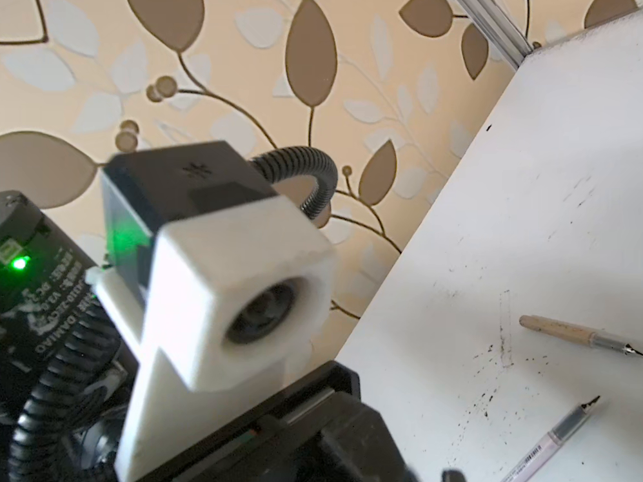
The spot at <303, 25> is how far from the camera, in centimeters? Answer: around 70.0 cm
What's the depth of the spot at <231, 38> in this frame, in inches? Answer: around 27.0 in
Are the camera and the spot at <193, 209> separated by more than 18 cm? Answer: no
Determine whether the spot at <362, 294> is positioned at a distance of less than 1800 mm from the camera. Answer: yes
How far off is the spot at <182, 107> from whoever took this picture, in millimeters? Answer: around 685 mm
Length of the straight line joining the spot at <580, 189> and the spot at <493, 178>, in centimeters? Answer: around 17.2 cm
